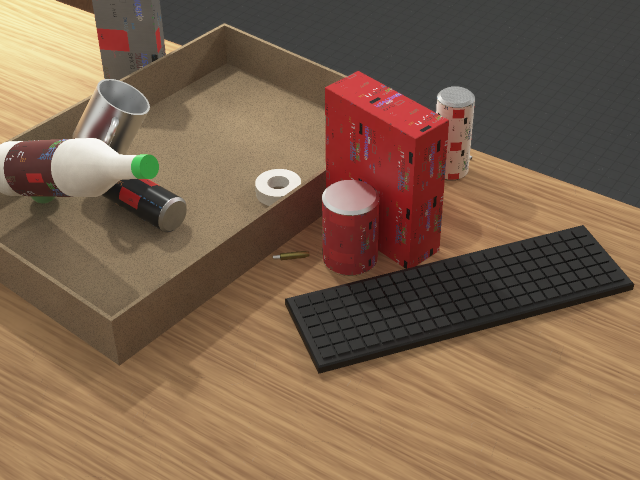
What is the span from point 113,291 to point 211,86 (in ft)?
1.674

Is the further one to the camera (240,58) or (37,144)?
(240,58)

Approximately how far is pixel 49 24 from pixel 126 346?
2.897 feet

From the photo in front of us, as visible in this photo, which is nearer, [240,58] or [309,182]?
[309,182]

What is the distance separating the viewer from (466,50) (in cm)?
371.6

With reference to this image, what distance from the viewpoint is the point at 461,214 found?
5.128 ft

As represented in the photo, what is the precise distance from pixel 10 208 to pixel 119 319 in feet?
1.217

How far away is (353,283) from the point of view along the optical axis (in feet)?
4.700

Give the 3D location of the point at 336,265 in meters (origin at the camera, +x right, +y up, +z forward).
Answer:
(0.022, -0.034, 1.455)

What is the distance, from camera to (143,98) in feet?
5.153

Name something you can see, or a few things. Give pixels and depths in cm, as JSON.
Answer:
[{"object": "can", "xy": [350, 227], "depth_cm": 140.7}]

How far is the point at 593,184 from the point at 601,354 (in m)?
1.859

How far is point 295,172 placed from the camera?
5.381ft

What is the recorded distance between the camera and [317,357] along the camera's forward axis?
1.331 metres

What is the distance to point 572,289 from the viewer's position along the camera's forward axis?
4.647 ft

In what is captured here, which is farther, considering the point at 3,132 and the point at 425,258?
the point at 3,132

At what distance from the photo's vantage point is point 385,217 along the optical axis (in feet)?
4.776

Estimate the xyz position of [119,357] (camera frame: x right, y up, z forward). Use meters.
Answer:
(-0.243, -0.142, 1.337)
